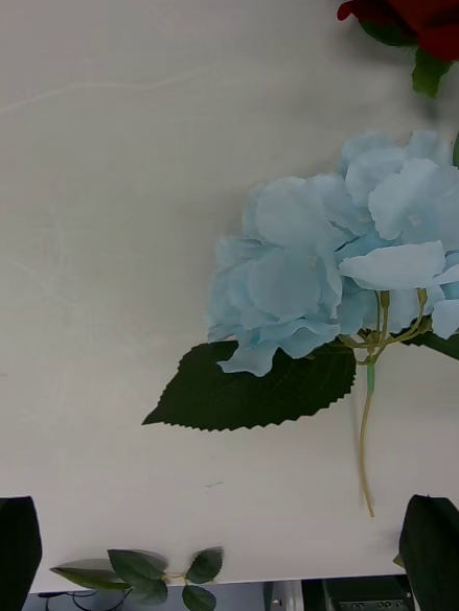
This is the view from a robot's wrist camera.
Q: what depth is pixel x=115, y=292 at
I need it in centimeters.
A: 23.6
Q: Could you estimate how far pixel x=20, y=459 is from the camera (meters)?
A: 0.300
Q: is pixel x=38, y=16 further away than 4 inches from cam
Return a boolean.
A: true
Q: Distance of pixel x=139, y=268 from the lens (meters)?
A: 0.230
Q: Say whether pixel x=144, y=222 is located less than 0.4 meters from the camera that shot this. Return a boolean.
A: true
